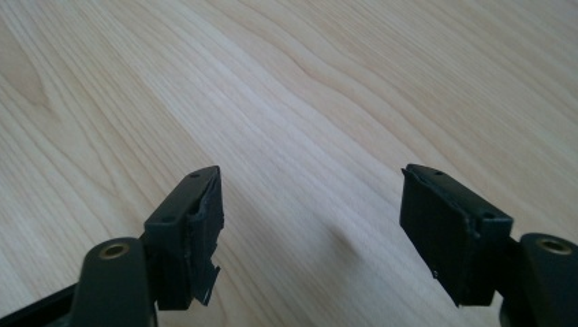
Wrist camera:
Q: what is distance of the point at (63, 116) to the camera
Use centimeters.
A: roughly 12.7 cm
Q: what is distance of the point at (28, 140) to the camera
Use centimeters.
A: roughly 12.0 cm
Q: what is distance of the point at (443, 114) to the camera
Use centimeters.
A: roughly 16.4 cm
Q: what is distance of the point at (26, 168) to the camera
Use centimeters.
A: roughly 11.5 cm
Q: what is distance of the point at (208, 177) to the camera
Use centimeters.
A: roughly 8.6 cm
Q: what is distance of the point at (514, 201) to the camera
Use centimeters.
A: roughly 14.8 cm
